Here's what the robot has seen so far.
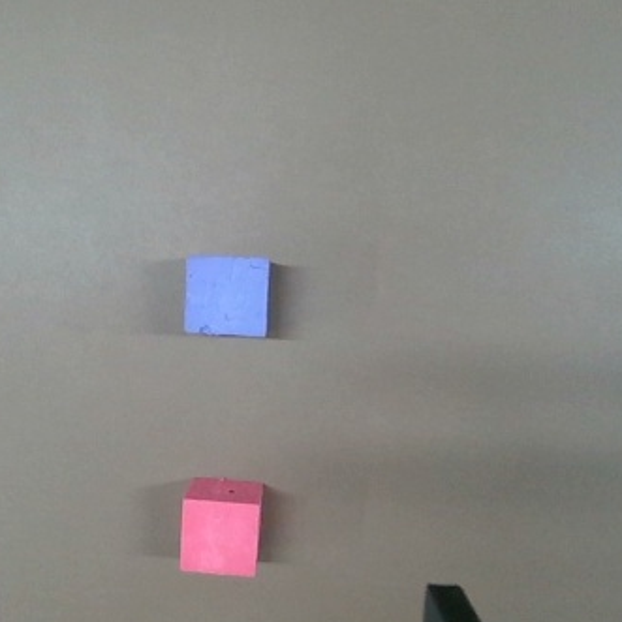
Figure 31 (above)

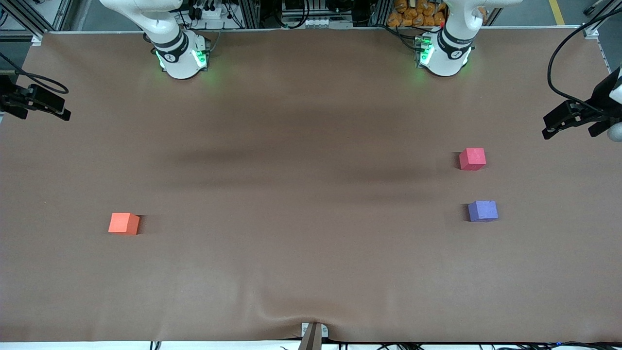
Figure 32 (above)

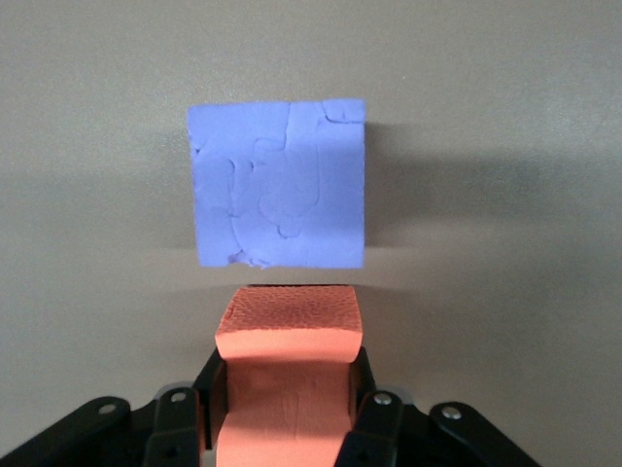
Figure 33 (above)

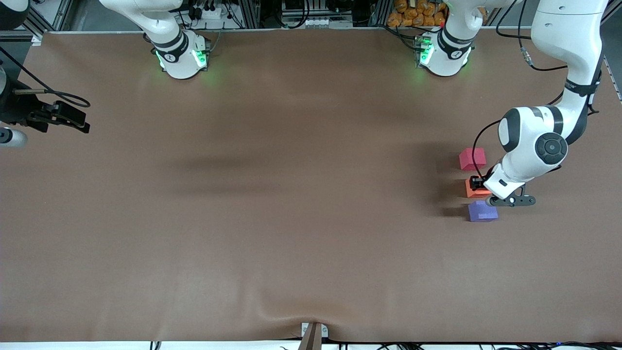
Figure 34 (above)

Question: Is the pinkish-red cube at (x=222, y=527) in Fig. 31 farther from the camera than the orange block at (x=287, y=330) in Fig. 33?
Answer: yes

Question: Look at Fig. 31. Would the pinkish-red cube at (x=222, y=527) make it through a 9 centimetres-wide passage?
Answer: yes

